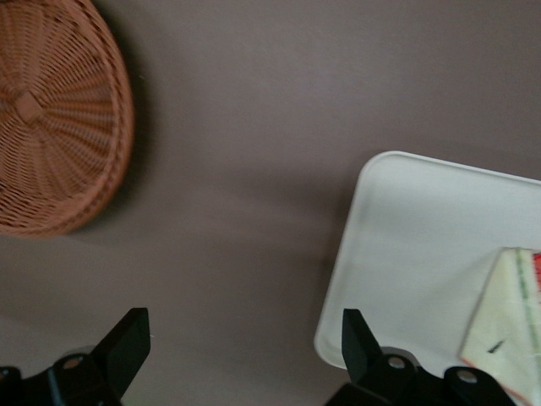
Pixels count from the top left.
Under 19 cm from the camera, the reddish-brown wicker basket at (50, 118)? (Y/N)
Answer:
N.
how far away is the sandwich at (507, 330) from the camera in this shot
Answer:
33.9 cm.
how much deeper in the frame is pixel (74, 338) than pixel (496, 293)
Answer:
12.6 cm.
